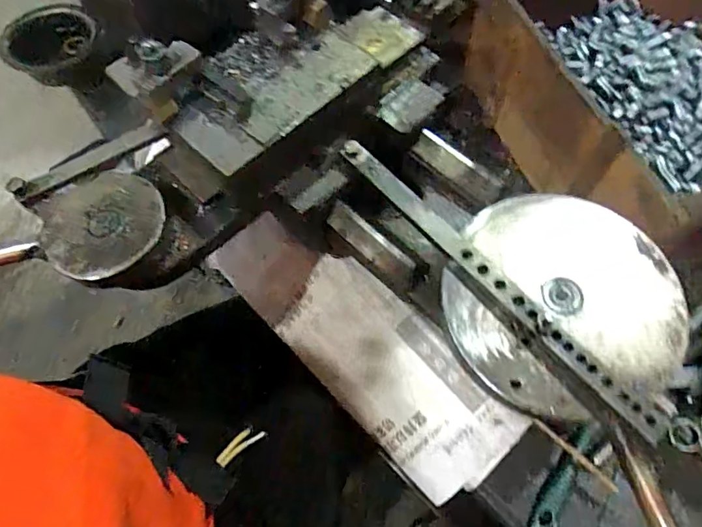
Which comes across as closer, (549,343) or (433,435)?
(549,343)

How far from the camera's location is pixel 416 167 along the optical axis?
50.1 cm

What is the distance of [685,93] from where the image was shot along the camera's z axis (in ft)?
1.663

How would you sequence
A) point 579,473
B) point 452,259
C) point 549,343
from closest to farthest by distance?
point 549,343 → point 452,259 → point 579,473

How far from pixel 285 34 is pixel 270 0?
30mm

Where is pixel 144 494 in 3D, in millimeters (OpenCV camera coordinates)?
(-143, 159, 342)

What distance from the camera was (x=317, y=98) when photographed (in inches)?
17.02

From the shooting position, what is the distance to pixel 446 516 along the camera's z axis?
1.048 metres

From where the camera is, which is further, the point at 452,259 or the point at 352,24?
the point at 352,24

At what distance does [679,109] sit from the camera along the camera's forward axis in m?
0.508

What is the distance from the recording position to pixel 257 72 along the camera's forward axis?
17.46 inches

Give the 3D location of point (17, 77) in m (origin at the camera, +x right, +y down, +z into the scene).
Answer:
(-0.733, -0.409, 1.087)

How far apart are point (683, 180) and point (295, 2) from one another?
0.417m

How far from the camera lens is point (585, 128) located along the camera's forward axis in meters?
0.468

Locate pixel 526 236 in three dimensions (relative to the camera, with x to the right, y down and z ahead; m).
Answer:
(0.148, -0.023, 0.416)

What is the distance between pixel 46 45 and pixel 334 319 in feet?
1.962

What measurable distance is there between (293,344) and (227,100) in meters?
0.264

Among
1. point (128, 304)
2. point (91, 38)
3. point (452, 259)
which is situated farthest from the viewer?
point (128, 304)

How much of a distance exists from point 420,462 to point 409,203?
255 millimetres

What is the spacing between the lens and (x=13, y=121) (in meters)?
1.157

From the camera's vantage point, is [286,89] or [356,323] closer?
[286,89]

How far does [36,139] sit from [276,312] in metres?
0.995

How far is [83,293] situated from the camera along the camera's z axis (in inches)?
53.30
